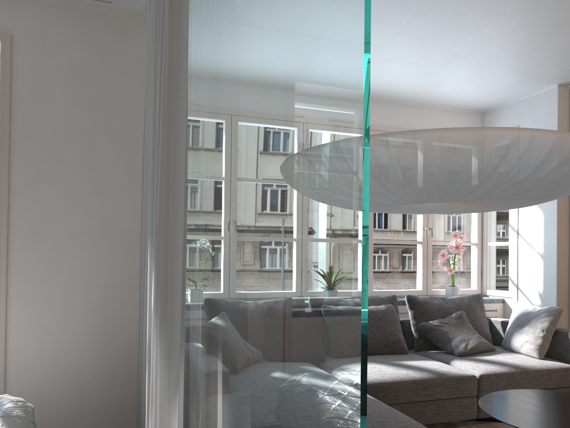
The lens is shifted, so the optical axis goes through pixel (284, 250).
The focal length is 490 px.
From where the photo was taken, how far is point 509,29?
133 inches

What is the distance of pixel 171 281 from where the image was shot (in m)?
1.57

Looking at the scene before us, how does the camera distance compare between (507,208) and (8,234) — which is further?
(8,234)

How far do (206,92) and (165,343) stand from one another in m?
0.82

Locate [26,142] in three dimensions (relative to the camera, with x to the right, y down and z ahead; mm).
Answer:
(-1589, -665, 3031)

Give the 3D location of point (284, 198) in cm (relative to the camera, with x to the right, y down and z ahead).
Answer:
(0, -9, 84)

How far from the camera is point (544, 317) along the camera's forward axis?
3958mm

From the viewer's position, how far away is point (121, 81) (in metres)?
3.21

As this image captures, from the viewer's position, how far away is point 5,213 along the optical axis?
298cm

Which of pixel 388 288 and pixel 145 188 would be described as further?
pixel 388 288

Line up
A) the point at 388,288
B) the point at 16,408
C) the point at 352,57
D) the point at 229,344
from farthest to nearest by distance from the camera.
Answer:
1. the point at 388,288
2. the point at 16,408
3. the point at 229,344
4. the point at 352,57

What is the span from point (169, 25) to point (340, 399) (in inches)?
61.3

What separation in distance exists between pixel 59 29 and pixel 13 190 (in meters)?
1.06

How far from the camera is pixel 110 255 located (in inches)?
125

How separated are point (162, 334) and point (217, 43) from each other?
2.96 feet

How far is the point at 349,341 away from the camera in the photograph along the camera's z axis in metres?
0.60

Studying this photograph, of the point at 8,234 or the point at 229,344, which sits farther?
the point at 8,234

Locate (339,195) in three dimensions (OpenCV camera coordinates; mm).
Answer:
(71, -72, 634)

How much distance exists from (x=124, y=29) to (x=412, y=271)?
2011 inches

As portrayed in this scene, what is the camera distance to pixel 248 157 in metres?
1.08

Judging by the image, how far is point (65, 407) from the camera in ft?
10.1

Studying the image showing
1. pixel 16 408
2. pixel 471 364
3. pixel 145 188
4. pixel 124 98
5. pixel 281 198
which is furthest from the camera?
pixel 471 364

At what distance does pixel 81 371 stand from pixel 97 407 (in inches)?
10.0
